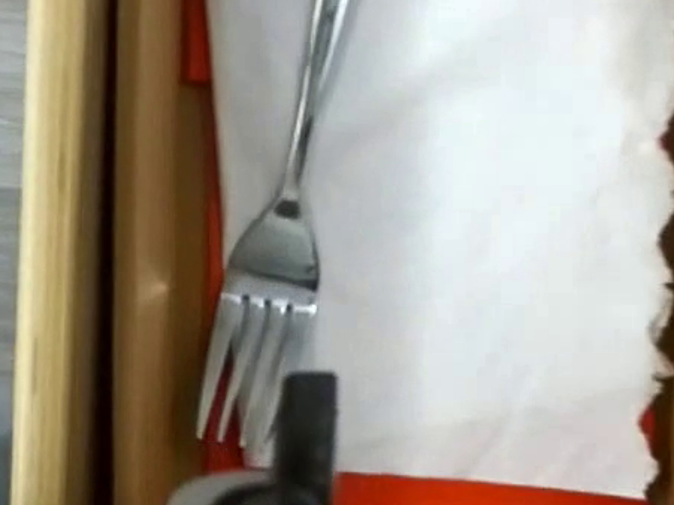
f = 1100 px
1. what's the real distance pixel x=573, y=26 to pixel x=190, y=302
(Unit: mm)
Roughly 129 millimetres.
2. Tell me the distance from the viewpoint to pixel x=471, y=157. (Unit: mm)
Roughly 303 millimetres.
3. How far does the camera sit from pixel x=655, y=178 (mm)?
Roughly 298 millimetres.
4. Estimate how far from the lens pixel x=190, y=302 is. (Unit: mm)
Roughly 301 millimetres.
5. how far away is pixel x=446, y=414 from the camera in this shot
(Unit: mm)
Roughly 306 millimetres.
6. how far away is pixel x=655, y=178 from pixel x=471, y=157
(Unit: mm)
Roughly 50 millimetres.
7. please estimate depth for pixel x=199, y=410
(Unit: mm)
Roughly 304 millimetres.
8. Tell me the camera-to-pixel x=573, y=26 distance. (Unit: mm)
Roughly 301 millimetres.
